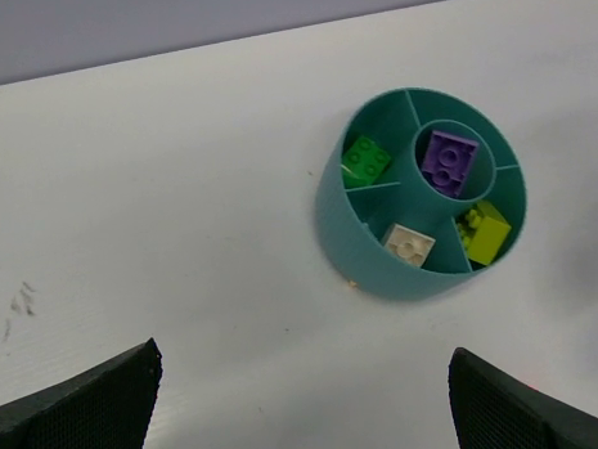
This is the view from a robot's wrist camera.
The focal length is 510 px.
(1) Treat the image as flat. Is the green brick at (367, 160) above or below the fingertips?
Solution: The green brick at (367, 160) appears above the fingertips in the image.
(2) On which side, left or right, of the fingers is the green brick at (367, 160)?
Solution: Going by the photo, right.
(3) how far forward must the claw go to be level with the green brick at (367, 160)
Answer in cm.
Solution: Still 25.5cm.
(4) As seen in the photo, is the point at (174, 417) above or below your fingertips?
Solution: The point at (174, 417) appears below the fingertips in the photo.
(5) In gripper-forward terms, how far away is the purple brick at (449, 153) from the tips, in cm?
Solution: 21.7cm more.
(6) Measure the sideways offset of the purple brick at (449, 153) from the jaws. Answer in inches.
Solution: 3.6in to the right, more or less.
